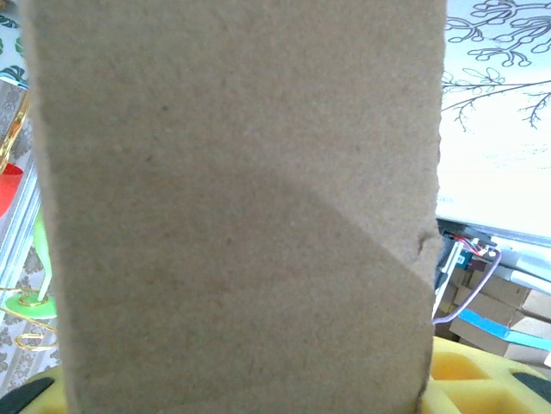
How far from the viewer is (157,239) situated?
0.046 metres

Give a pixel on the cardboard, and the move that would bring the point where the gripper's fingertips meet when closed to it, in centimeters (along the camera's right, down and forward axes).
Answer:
(233, 208), offset (-0.7, -3.5, -4.5)

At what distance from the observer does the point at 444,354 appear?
6.9 cm

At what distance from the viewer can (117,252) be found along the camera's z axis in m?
0.044

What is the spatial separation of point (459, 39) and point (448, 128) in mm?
73

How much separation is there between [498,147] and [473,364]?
0.421ft

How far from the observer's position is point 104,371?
45 mm

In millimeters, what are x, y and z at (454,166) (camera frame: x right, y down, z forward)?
(115, -26, 218)

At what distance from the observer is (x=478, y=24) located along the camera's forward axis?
0.086m

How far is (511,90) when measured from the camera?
10.8 centimetres

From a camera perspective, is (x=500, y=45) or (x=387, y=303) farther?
(x=500, y=45)

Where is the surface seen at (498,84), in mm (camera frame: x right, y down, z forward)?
(72, -40, 108)

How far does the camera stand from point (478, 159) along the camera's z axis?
186mm

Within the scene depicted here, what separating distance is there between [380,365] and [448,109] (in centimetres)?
12.2

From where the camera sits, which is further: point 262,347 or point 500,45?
point 500,45

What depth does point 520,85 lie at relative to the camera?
0.341ft

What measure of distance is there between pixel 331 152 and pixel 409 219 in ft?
0.060

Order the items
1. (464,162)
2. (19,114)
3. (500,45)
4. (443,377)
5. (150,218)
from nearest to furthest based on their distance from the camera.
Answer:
(150,218), (443,377), (500,45), (464,162), (19,114)
